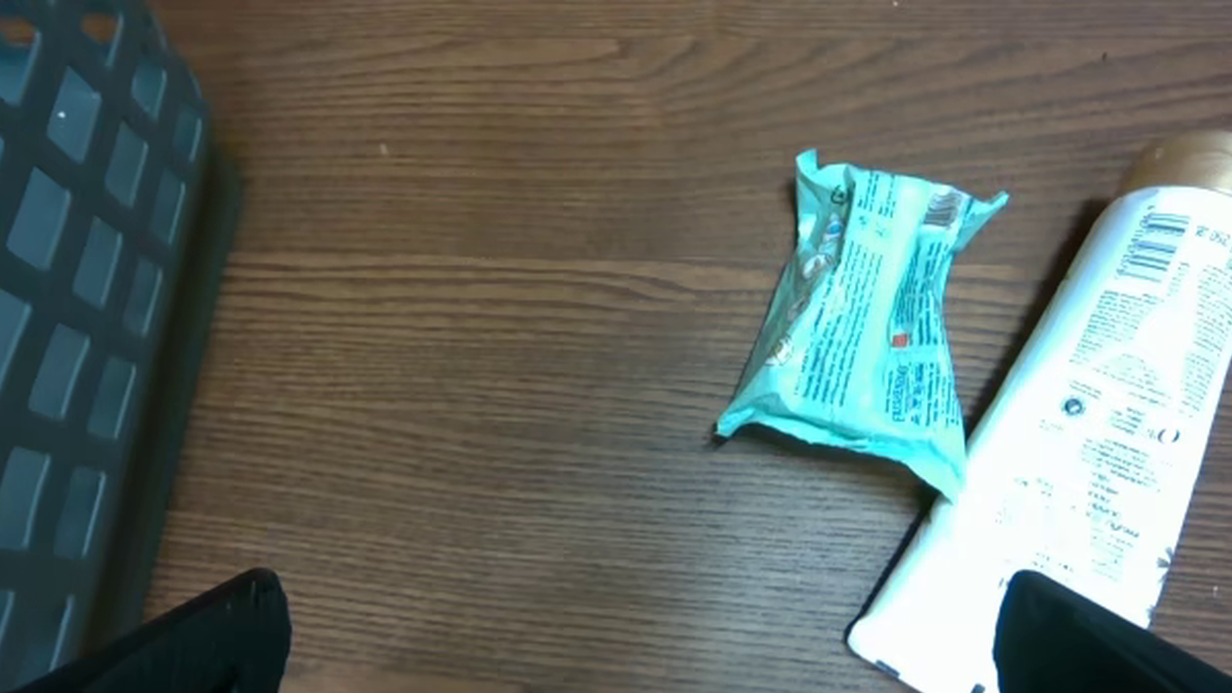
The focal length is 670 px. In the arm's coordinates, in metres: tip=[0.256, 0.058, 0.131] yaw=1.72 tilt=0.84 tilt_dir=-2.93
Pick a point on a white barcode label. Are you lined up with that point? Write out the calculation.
White barcode label: pixel (1161, 229)
Spot straight below the gripper: (655, 627)
Gap right in the picture ≈ 0.166 m
Gap up in the picture ≈ 0.122 m
Picture right, in the arm's axes = (cos(yaw), sin(yaw)) = (cos(1.72), sin(1.72)) = (-0.149, 0.989)
Picture up, in the arm's axes = (-sin(yaw), cos(yaw)) = (-0.989, -0.149)
Move = gap right · picture right + gap up · picture up = 0.166 · (-0.149, 0.989) + 0.122 · (-0.989, -0.149) = (-0.145, 0.146) m
Target = tip + move = (0.256, 0.058) + (-0.145, 0.146) = (0.111, 0.204) m
Length of the move = √((-0.145)² + 0.146²) = 0.206 m
Lined up (within 0.02 m)? 0.206 ≥ 0.02, so no
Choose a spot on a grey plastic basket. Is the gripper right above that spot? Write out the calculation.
Grey plastic basket: pixel (91, 147)
Spot straight below the gripper: (655, 627)
Gap right in the picture ≈ -0.166 m
Gap up in the picture ≈ 0.130 m
Picture right, in the arm's axes = (cos(yaw), sin(yaw)) = (cos(1.72), sin(1.72)) = (-0.149, 0.989)
Picture up, in the arm's axes = (-sin(yaw), cos(yaw)) = (-0.989, -0.149)
Move = gap right · picture right + gap up · picture up = -0.166 · (-0.149, 0.989) + 0.130 · (-0.989, -0.149) = (-0.104, -0.184) m
Target = tip + move = (0.256, 0.058) + (-0.104, -0.184) = (0.152, -0.126) m
Length of the move = √((-0.104)² + (-0.184)²) = 0.211 m
Lined up (within 0.02 m)? 0.211 ≥ 0.02, so no
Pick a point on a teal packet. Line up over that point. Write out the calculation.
Teal packet: pixel (846, 383)
Spot straight below the gripper: (655, 627)
Gap right in the picture ≈ 0.063 m
Gap up in the picture ≈ 0.074 m
Picture right, in the arm's axes = (cos(yaw), sin(yaw)) = (cos(1.72), sin(1.72)) = (-0.149, 0.989)
Picture up, in the arm's axes = (-sin(yaw), cos(yaw)) = (-0.989, -0.149)
Move = gap right · picture right + gap up · picture up = 0.063 · (-0.149, 0.989) + 0.074 · (-0.989, -0.149) = (-0.083, 0.051) m
Target = tip + move = (0.256, 0.058) + (-0.083, 0.051) = (0.173, 0.109) m
Length of the move = √((-0.083)² + 0.051²) = 0.097 m
Lined up to begin with (within 0.02 m)? 0.097 ≥ 0.02, so no
